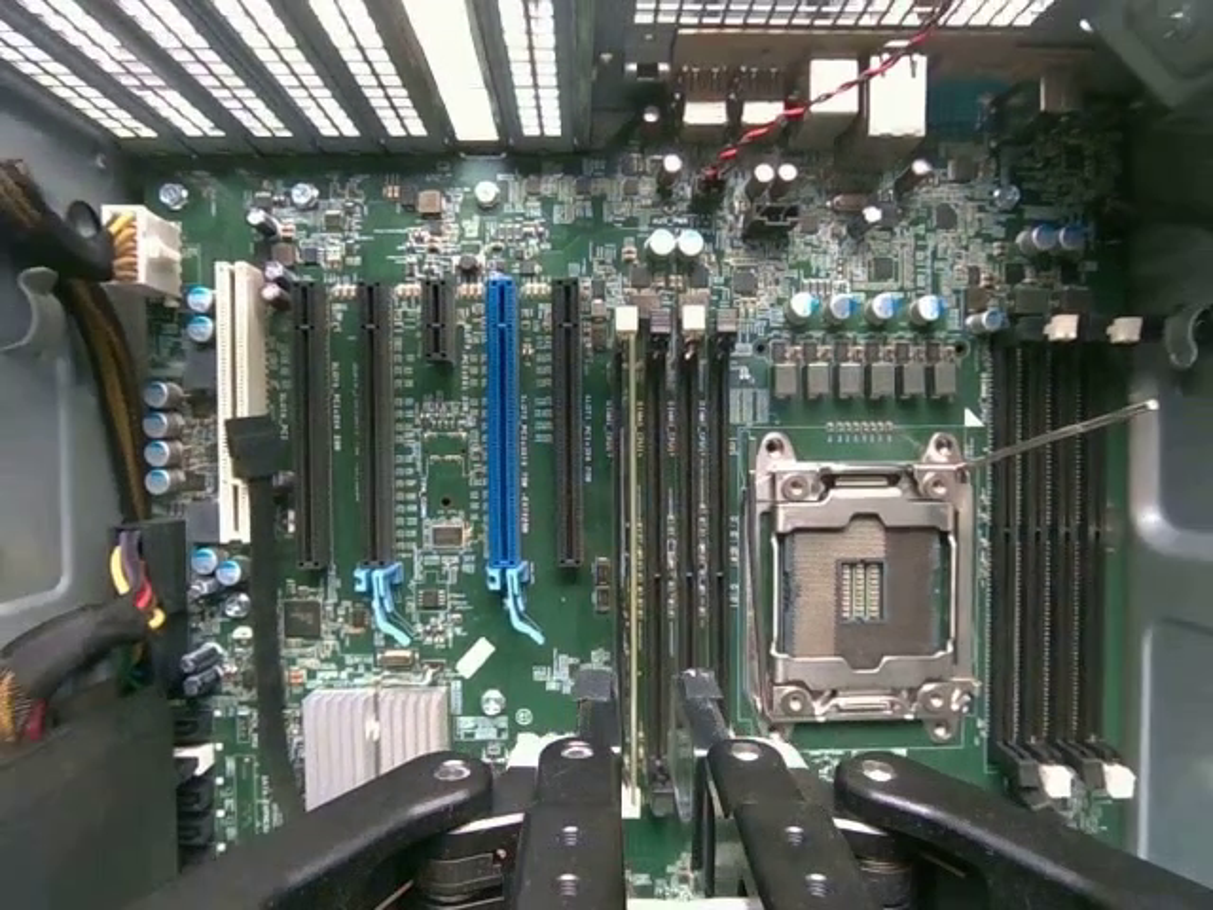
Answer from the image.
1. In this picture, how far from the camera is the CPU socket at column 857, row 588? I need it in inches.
9.6 in
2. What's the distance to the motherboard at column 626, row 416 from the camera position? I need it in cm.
23.8 cm
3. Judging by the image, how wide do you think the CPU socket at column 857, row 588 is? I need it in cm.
7.6 cm
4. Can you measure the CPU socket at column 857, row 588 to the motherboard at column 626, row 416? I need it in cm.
9.4 cm
